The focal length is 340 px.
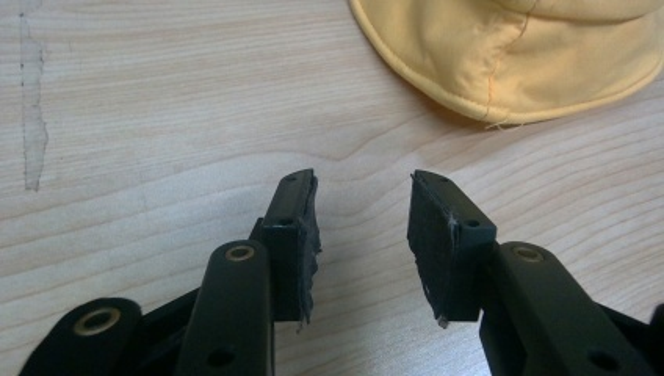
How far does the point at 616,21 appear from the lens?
127mm

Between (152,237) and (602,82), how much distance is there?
0.652 ft

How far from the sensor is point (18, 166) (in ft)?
0.431

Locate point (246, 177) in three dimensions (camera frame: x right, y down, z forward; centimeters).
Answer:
(-3.5, -0.4, 13.8)

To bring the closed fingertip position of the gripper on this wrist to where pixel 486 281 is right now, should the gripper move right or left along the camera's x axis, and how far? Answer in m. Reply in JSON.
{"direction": "right", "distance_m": 0.025}

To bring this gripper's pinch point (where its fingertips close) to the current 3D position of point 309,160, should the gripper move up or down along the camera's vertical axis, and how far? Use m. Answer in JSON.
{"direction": "up", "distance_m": 0.019}

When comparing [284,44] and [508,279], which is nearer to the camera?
[508,279]

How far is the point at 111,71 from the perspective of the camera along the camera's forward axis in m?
0.151

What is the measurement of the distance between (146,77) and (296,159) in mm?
78

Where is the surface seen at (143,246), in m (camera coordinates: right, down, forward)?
(-0.070, 0.022, 0.125)

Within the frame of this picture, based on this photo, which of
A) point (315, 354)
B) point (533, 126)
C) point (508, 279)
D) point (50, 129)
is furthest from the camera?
point (533, 126)

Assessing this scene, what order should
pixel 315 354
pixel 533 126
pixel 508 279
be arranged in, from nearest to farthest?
pixel 508 279
pixel 315 354
pixel 533 126

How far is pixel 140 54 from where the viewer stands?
0.511ft

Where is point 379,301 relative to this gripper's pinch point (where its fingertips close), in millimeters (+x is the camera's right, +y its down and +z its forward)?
(8, 34, 12)

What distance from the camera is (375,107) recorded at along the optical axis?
0.156m

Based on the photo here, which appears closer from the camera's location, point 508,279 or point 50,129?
point 508,279

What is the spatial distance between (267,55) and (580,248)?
0.162 m

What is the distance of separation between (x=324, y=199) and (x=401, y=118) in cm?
5.3

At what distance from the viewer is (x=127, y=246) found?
0.124 meters

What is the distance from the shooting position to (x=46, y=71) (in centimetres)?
14.8

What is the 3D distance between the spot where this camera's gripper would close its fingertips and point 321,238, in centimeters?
2.6

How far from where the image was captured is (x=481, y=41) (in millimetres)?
127

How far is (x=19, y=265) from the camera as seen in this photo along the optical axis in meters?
0.119

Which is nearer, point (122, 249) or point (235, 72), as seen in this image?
point (122, 249)

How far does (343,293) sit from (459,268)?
0.058 m

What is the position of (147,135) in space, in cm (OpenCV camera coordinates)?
(-7.7, -2.2, 14.1)

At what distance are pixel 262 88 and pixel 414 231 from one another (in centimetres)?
9.7
